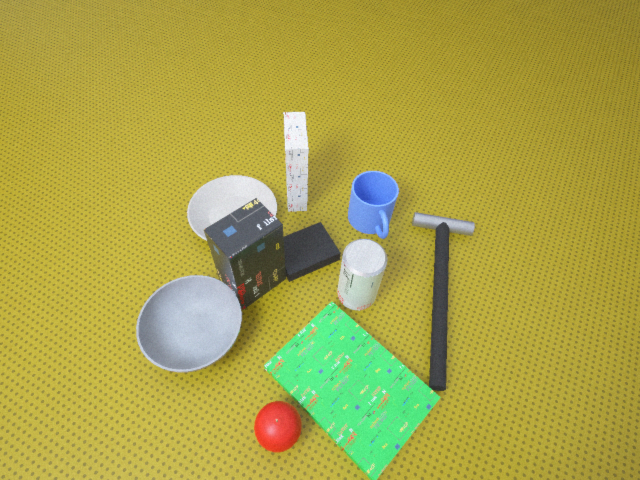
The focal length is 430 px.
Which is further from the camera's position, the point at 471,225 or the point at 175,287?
the point at 471,225

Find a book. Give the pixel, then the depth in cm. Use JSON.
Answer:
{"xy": [352, 388], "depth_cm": 62.2}

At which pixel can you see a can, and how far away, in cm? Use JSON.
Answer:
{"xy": [361, 273], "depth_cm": 61.2}

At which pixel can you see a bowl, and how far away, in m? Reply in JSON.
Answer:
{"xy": [189, 323], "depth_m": 0.683}

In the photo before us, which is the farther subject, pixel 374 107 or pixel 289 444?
pixel 374 107

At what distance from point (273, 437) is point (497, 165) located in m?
0.704

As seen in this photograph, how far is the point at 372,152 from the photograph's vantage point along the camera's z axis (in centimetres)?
92.0

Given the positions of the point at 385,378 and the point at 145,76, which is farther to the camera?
the point at 145,76

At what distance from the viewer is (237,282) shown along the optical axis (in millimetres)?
627

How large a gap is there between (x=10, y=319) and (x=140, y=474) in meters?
0.334

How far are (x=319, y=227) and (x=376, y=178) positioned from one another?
0.140 meters

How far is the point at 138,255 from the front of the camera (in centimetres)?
75.4

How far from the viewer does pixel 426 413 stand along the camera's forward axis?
1.990ft

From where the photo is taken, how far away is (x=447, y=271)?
2.409 feet

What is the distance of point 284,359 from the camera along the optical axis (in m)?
0.642

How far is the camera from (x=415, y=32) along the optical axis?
118.9cm

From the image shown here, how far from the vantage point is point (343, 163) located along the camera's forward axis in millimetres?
898

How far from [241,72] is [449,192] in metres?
0.590

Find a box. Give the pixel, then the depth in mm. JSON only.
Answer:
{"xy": [308, 251], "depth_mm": 742}

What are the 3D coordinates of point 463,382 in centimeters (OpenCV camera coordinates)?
(21.9, 21.7, 65.1)

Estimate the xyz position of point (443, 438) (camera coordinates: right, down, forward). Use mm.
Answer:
(175, 282, 606)
